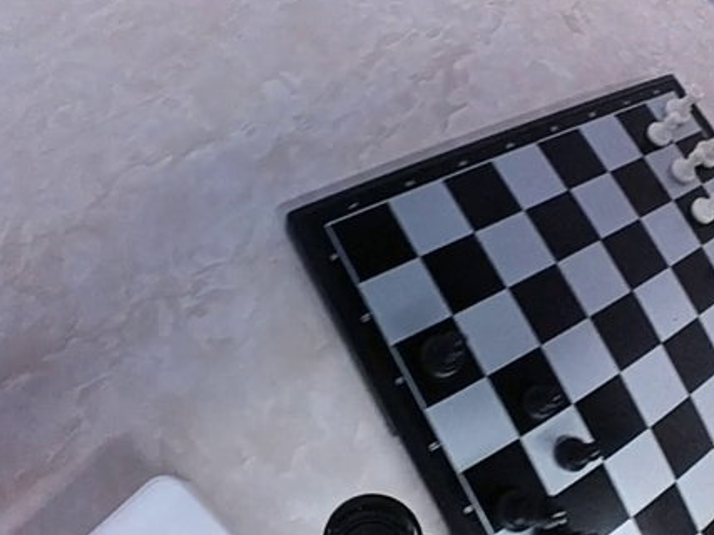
The z-distance from the camera to the surface at [45, 368] is 0.247 metres.
From the lens, the surface at [209, 147] is about 0.300 metres away.
Judging by eye, the surface at [497, 315] is 0.268 metres from the camera.
Relative to the camera, the surface at [353, 62] sits at a depth of 0.333 metres.
The segment joining the surface at [308, 361] and the surface at [45, 368] has a length of 0.125 metres.
